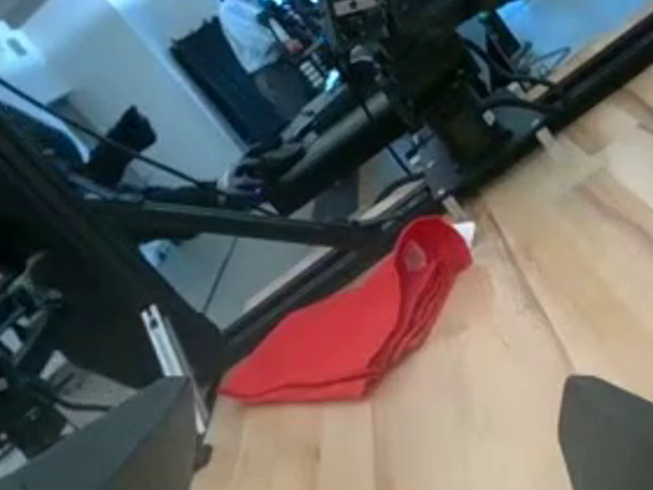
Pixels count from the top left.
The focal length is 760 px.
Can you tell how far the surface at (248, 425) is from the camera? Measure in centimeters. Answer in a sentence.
I'd say 67cm.
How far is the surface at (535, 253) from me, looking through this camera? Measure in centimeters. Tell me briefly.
56cm.
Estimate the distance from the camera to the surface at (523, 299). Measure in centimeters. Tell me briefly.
Close to 52cm.
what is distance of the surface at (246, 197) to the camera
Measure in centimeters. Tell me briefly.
Around 122cm.
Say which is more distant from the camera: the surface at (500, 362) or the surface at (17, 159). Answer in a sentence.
The surface at (17, 159), it's more distant.
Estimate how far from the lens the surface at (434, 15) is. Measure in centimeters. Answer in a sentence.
The surface at (434, 15) sits about 55cm away.
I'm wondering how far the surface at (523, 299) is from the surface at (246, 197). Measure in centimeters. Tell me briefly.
75cm or so.
